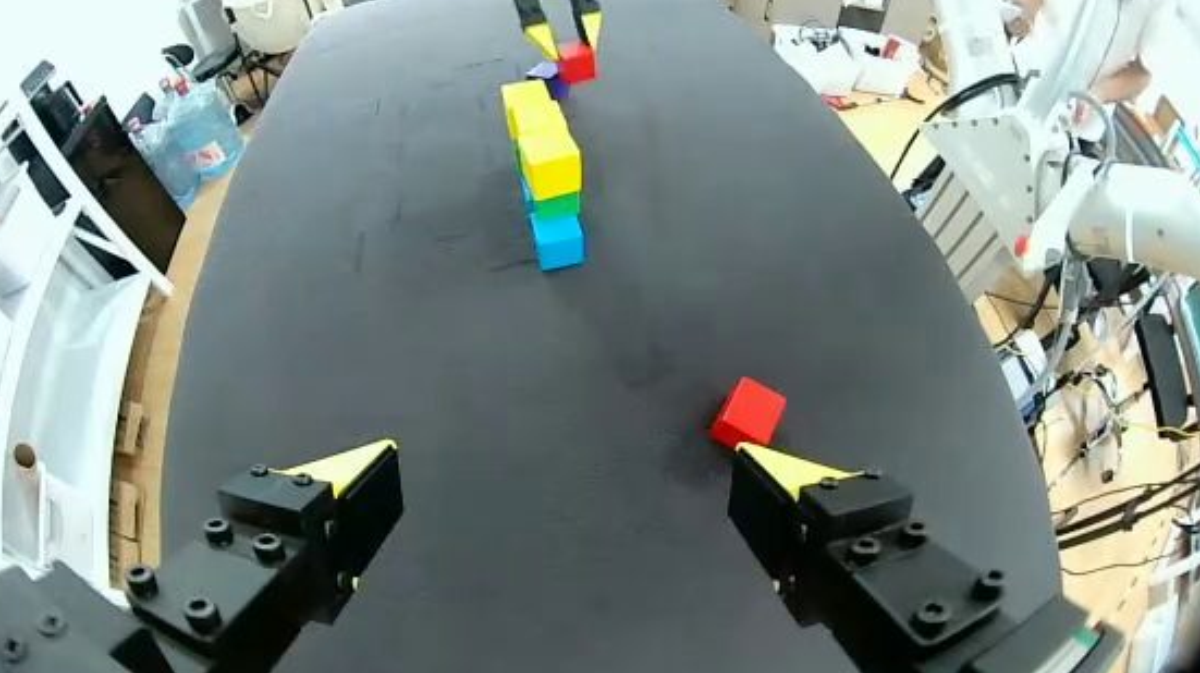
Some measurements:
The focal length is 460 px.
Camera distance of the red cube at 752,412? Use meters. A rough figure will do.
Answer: 0.23
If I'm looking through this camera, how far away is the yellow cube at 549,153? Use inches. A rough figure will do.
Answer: 10
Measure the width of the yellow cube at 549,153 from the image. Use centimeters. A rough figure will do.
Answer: 3
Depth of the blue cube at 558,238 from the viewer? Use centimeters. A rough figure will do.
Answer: 30
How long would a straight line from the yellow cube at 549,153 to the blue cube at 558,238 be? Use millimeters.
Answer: 62
